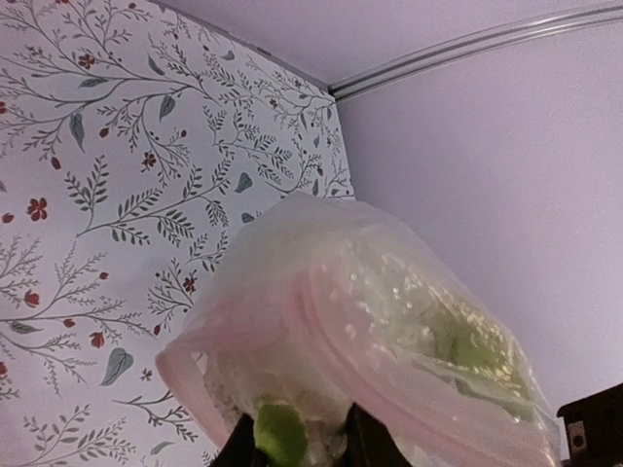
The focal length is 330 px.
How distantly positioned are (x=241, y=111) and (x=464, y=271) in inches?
17.68

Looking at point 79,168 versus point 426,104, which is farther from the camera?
point 426,104

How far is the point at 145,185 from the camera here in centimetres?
25.3

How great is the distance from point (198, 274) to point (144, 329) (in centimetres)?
7.2

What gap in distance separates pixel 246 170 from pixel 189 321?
0.179 m

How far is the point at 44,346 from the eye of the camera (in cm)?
16.1

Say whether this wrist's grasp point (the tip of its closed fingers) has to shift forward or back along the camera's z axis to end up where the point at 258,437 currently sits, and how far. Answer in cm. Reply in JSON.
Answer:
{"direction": "back", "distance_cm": 2.8}

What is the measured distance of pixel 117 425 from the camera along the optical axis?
187mm

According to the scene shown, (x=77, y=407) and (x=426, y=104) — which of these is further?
(x=426, y=104)

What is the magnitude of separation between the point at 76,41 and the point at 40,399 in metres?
0.276

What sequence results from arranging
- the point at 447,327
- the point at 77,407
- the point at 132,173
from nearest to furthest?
the point at 447,327 → the point at 77,407 → the point at 132,173

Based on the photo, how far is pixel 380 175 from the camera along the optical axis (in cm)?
61.6

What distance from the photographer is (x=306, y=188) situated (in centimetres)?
45.9

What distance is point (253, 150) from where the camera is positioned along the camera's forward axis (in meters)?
0.379

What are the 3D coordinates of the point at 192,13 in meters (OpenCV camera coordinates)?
(-0.144, -0.269, 0.336)

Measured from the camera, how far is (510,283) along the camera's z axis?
0.497 m

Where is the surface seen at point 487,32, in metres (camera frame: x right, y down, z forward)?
(0.316, -0.348, 0.458)

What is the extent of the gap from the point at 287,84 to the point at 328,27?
4.24 inches

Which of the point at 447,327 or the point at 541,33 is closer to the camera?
the point at 447,327

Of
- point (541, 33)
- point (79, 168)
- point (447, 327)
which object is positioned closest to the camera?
point (447, 327)

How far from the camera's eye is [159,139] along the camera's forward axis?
270mm

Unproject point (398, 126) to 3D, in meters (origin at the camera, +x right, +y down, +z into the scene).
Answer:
(0.170, -0.192, 0.590)

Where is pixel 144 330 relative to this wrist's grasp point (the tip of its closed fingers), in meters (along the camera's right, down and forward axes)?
(-0.128, 0.027, 0.135)

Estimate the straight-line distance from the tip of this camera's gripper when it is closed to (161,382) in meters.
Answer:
0.193

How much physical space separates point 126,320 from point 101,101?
177mm

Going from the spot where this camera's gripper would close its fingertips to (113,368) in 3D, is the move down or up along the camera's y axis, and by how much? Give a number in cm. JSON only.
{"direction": "down", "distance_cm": 5.0}

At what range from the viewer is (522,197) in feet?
1.574
